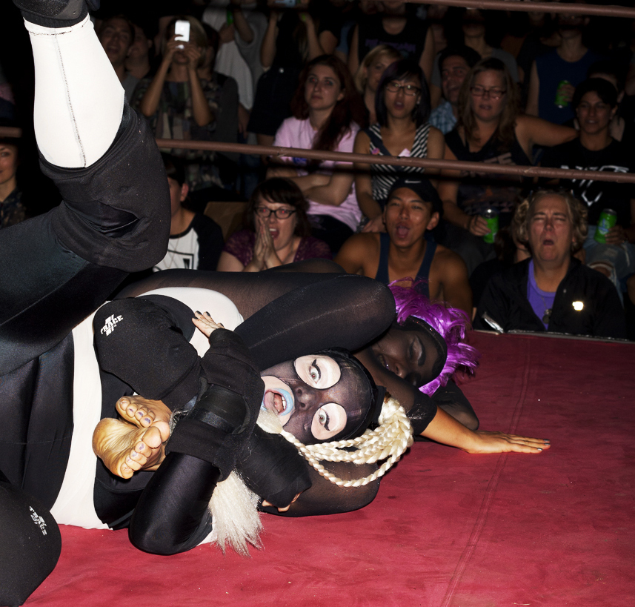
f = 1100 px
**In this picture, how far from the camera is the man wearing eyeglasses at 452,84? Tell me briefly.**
Somewhere near 4.58 metres.

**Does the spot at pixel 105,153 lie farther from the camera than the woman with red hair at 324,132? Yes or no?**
no

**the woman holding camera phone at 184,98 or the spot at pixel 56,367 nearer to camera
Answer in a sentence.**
The spot at pixel 56,367 is closer.

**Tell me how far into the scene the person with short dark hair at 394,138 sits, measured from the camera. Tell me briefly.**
4.25 metres or so.

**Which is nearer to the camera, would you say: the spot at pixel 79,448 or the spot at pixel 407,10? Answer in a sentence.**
It looks like the spot at pixel 79,448 is nearer.

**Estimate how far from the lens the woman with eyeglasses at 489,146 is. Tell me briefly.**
Roughly 4.28 metres.

